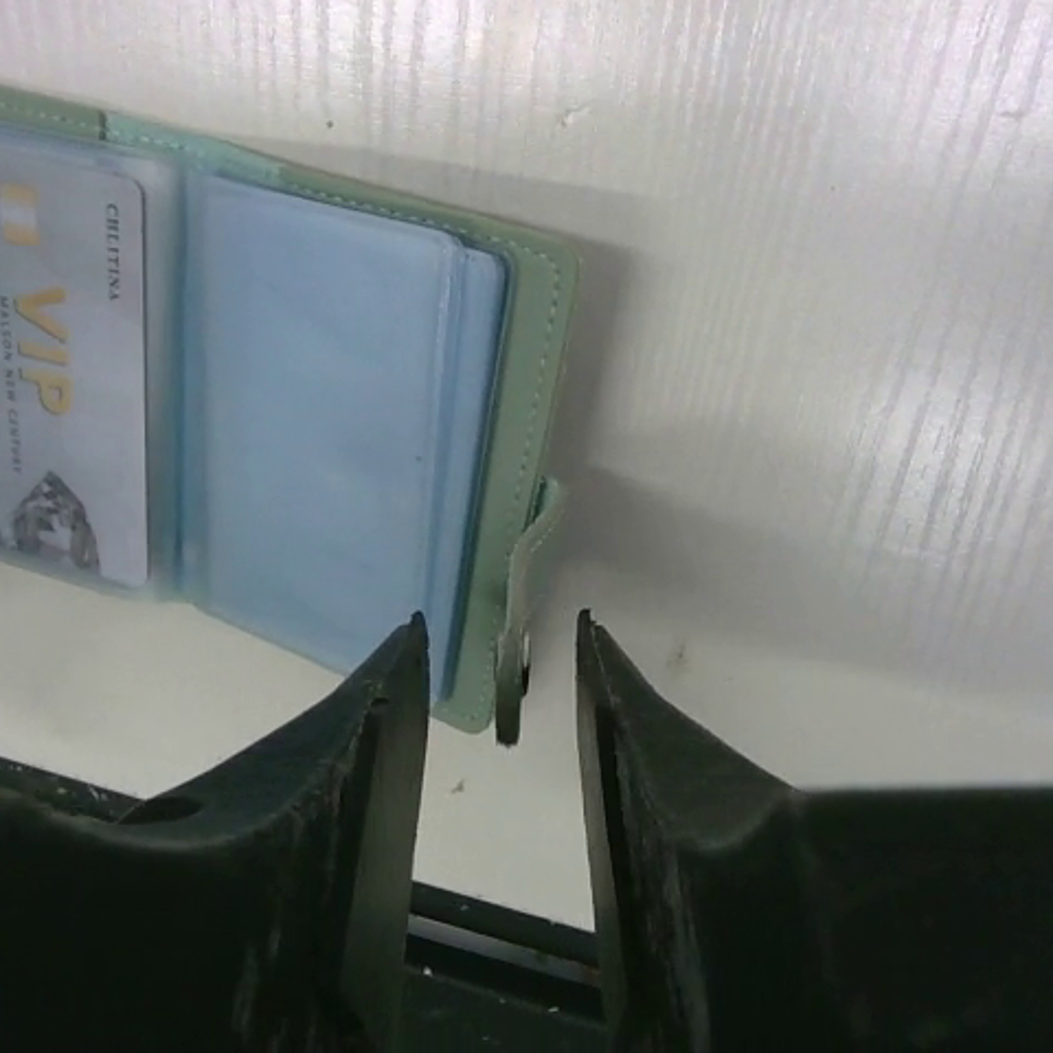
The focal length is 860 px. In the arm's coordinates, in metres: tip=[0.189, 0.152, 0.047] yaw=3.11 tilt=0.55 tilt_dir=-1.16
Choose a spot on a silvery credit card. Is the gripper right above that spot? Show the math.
Silvery credit card: pixel (20, 231)
Where the gripper would land: (529, 598)
Error right in the image ~ -0.105 m
Error up in the image ~ 0.068 m
Image right, in the arm's axes = (cos(yaw), sin(yaw)) = (cos(3.11), sin(3.11)) = (-1.000, 0.032)
Image up, in the arm's axes = (-sin(yaw), cos(yaw)) = (-0.032, -1.000)
Move = error right * image right + error up * image up = -0.105 * (-1.000, 0.032) + 0.068 * (-0.032, -1.000) = (0.103, -0.071) m
New position = tip + move = (0.189, 0.152) + (0.103, -0.071) = (0.292, 0.081) m
Distance to move = sqrt(0.103**2 + (-0.071)**2) = 0.125 m
Lined up (within 0.02 m)? 0.125 >= 0.02, so no
